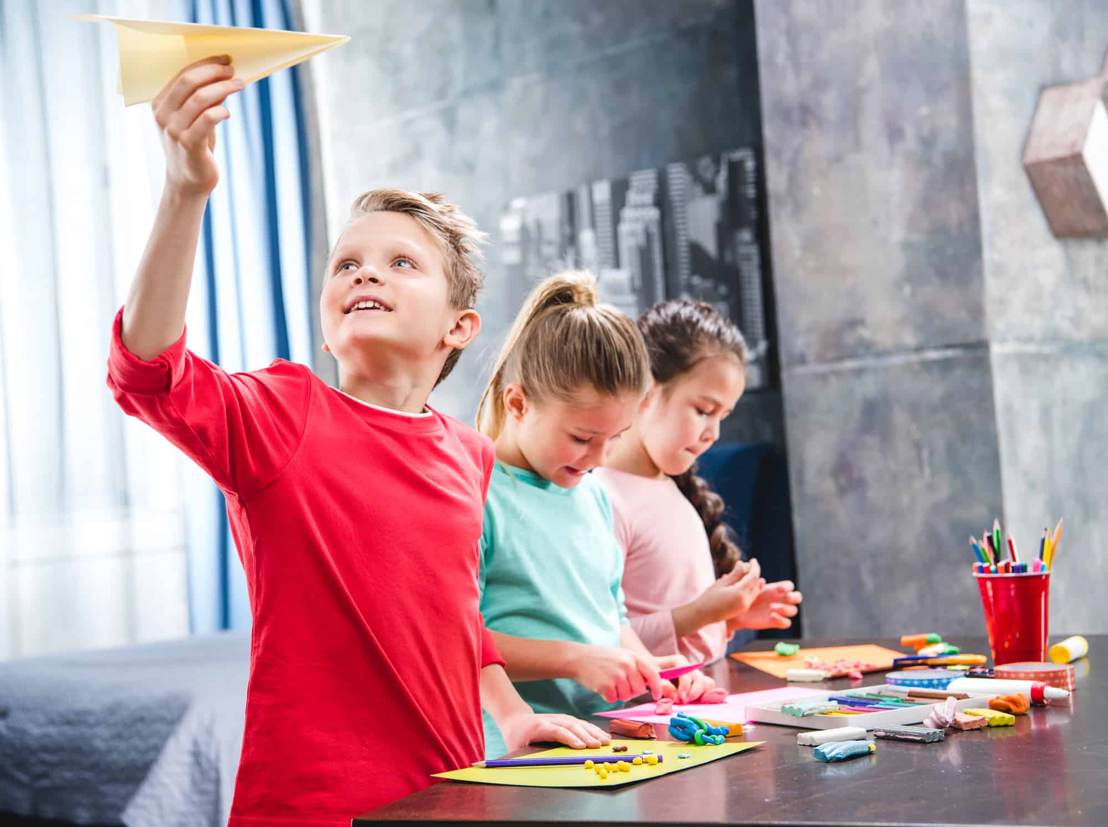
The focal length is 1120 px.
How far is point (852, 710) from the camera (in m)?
0.944
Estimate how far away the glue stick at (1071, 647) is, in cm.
123.9
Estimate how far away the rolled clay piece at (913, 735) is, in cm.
85.4
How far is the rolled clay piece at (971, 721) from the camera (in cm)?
89.4
